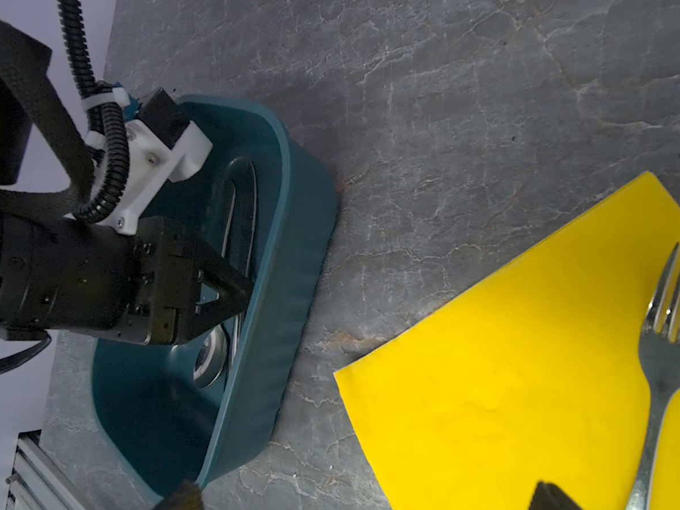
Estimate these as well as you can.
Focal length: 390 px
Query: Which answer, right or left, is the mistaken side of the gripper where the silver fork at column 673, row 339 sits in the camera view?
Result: Left.
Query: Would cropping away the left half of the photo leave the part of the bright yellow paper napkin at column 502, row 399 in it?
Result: Yes.
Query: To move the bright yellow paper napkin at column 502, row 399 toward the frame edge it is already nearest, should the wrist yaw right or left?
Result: Left.
